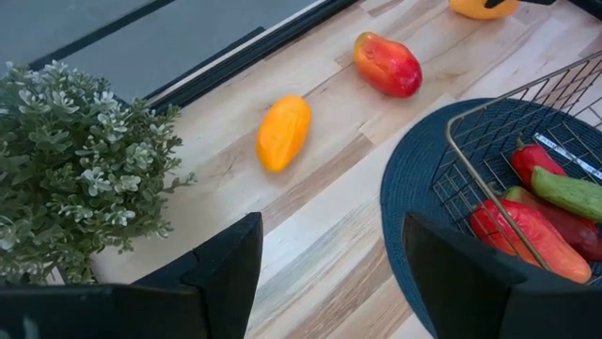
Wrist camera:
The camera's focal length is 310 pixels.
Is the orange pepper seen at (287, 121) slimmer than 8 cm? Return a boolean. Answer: True
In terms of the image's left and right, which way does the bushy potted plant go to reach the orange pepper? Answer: Right.
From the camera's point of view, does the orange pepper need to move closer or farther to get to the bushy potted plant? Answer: Closer.
